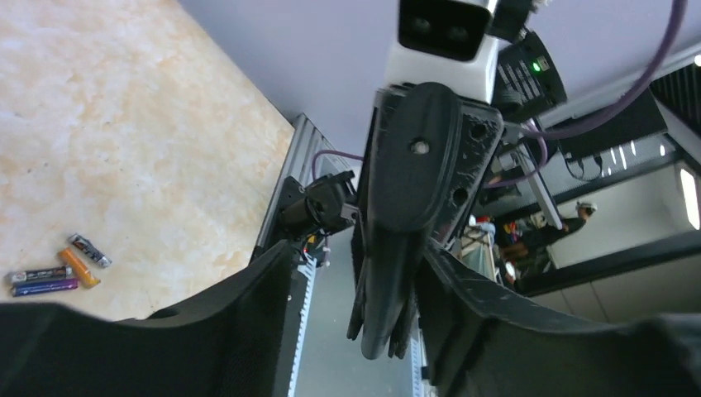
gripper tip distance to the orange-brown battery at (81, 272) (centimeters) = 32
